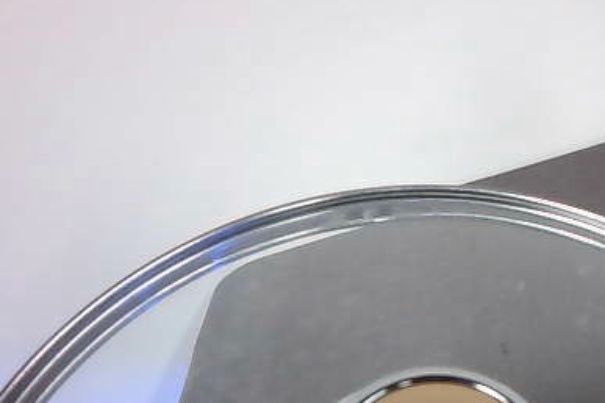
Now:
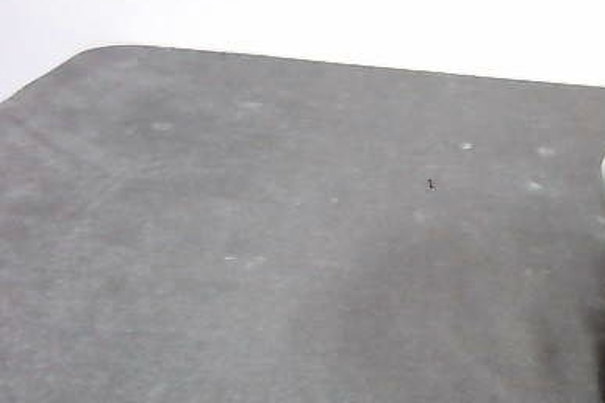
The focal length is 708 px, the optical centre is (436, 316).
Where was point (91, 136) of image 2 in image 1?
[260, 387]
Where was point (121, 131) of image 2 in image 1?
[276, 373]
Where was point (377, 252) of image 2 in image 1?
out of view
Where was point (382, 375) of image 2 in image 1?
out of view
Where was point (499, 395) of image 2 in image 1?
out of view
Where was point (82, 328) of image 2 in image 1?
out of view
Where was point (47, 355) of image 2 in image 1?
out of view
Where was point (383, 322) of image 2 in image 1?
out of view
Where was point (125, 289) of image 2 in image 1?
out of view
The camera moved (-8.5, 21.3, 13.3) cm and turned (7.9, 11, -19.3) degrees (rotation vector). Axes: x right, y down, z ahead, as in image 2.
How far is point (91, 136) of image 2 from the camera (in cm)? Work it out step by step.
Match in image 1: (260, 387)
Lens distortion: small
Corrected for the turn = (260, 387) rotated by (-7.9, -11, 19.3) degrees = (71, 402)
Disparity in y = 402 − 136 = 266 px
Pixels from centre = 402 − 316 = 86 px
Depth = (focal length × move down − pixels from centre × move ahead) ÷ disparity = (708 × 21.3 − 86 × 13.3) ÷ 266 = (15080.4 − 1143.8) ÷ 266 = 13936.6 ÷ 266 = 52.4 cm
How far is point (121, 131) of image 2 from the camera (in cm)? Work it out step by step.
Match in image 1: (276, 373)
Lens distortion: small
Corrected for the turn = (276, 373) rotated by (-7.9, -11, 19.3) degrees = (95, 393)
Disparity in y = 393 − 131 = 262 px
Pixels from centre = 393 − 316 = 77 px
Depth = (focal length × move down − pixels from centre × move ahead) ÷ disparity = (708 × 21.3 − 77 × 13.3) ÷ 262 = (15080.4 − 1024.1) ÷ 262 = 14056.3 ÷ 262 = 53.6 cm
